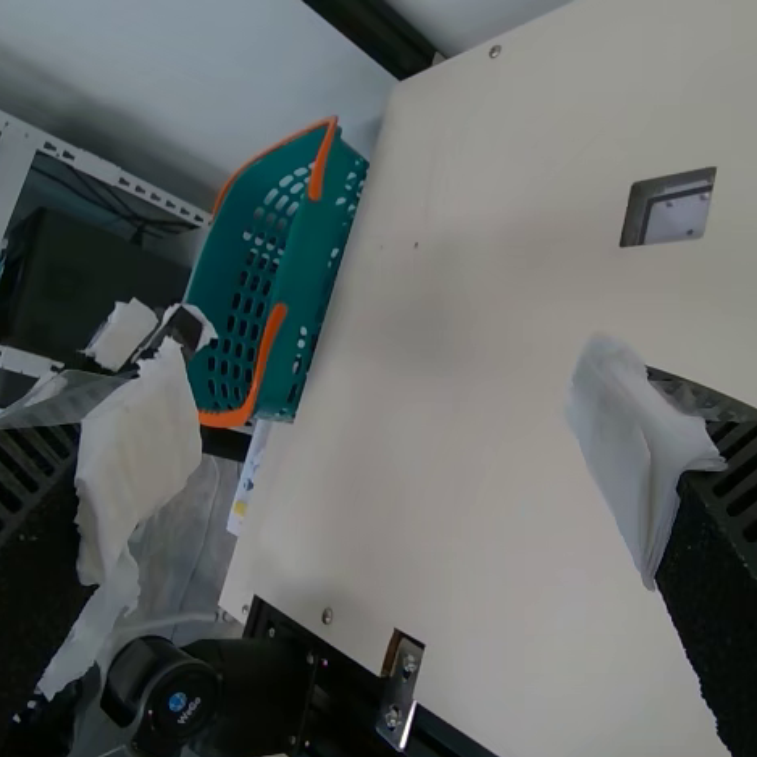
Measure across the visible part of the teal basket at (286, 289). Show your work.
True span ≈ 38.7 cm
Edge pixels: (220, 427), (307, 128)
Span in pixels = √((307 − 220)² + (427 − 128)²) = 311 px
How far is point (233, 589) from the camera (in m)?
0.865
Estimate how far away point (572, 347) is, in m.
0.454
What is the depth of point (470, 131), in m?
0.613
